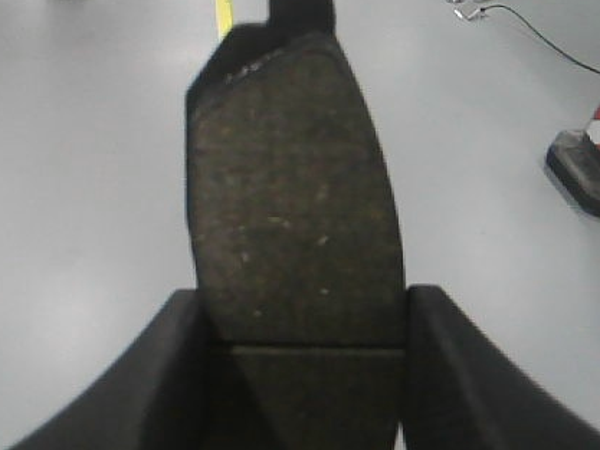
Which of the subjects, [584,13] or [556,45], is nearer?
[556,45]

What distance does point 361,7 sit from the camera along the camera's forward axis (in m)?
2.693

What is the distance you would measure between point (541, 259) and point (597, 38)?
1.317 metres

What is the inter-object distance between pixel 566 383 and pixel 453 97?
1081mm

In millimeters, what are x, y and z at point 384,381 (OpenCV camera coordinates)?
(14, 26, 123)

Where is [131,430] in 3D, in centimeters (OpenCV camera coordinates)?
(-1.9, 2.3, 8.4)

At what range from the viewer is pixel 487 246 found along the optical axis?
1.656m

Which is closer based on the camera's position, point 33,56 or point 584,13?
point 33,56

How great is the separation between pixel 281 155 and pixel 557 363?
1.404m

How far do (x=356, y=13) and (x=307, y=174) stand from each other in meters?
2.666

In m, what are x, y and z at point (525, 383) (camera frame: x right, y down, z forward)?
(0.029, 0.020, 0.095)

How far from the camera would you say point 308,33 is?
11.9 centimetres

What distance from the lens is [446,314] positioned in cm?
11.3

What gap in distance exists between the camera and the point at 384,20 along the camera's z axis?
261.7cm

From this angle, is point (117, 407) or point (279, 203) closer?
point (117, 407)

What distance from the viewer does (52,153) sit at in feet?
6.089

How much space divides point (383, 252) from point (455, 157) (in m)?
1.870

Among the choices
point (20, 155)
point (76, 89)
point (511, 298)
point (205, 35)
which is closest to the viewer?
point (511, 298)

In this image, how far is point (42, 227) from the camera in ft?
5.346

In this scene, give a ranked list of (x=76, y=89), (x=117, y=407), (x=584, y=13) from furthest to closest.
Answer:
(x=584, y=13) → (x=76, y=89) → (x=117, y=407)

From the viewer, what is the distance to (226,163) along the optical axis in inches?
4.72

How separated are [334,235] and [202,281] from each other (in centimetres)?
2.3

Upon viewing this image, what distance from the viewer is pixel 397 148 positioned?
1.952 meters
